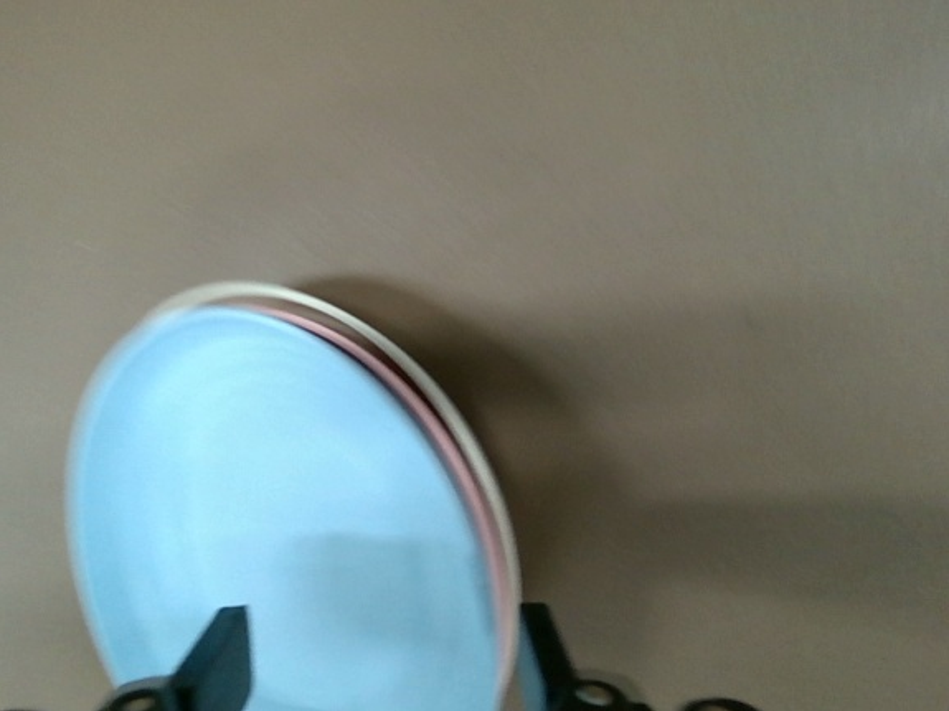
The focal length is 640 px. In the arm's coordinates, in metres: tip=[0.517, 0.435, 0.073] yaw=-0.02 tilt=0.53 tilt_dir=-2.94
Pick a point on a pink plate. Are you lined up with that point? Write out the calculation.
Pink plate: at (492, 540)
Where the gripper would land: (458, 560)
Gap right in the image ≈ 0.014 m
Gap up in the image ≈ 0.012 m
Image right, in the arm's axes = (cos(yaw), sin(yaw)) = (cos(-0.02), sin(-0.02)) = (1.000, -0.020)
Image up, in the arm's axes = (-sin(yaw), cos(yaw)) = (0.020, 1.000)
Move = gap right × image right + gap up × image up = 0.014 × (1.000, -0.020) + 0.012 × (0.020, 1.000) = (0.014, 0.012) m
New position = tip + move = (0.517, 0.435) + (0.014, 0.012) = (0.531, 0.447) m
Length of the move = √(0.014² + 0.012²) = 0.018 m
Lined up (within 0.02 m)? 0.018 < 0.02, so yes
